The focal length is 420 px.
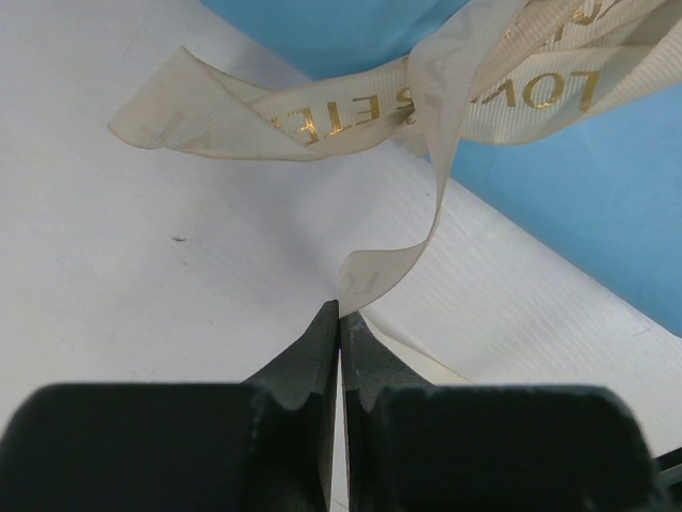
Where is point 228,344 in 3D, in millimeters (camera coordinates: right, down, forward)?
(-62, 38, 239)

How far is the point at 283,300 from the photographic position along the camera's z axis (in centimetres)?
22.1

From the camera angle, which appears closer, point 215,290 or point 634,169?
point 634,169

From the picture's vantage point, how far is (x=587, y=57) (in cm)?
10.4

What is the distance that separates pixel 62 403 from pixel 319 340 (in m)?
0.07

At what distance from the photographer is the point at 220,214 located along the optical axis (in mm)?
203

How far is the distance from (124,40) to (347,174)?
0.10 metres

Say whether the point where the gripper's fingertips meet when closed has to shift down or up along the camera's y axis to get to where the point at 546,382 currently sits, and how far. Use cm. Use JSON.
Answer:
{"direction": "down", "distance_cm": 3.9}

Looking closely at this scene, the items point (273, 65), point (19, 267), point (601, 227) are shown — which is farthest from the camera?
point (19, 267)

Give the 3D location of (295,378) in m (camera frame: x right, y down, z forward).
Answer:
(-0.009, 0.020, 0.084)

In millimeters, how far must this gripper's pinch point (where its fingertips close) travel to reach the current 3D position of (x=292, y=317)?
79

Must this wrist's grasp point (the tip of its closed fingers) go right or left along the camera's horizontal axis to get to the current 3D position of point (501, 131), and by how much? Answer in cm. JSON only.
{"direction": "right", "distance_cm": 4.6}

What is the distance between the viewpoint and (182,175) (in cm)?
19.7

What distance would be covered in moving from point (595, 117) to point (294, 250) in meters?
0.13

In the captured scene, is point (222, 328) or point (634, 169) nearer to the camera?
point (634, 169)

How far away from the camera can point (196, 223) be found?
207mm

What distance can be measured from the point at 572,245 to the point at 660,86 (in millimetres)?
65

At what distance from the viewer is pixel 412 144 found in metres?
0.18

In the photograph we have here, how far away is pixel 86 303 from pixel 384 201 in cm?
17.3

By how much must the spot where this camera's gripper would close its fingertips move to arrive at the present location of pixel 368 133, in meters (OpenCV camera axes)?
(0.009, -0.057, -0.026)

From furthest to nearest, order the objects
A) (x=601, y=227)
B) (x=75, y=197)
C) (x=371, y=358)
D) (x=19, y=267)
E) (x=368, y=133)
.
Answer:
1. (x=19, y=267)
2. (x=75, y=197)
3. (x=601, y=227)
4. (x=368, y=133)
5. (x=371, y=358)

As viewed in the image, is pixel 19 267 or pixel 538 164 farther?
pixel 19 267

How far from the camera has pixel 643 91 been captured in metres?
0.10

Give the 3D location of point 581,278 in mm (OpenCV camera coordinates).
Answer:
(109, 2, 196)

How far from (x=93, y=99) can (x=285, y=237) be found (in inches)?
4.02

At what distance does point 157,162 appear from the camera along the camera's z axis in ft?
0.64

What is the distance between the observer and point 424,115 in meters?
0.11
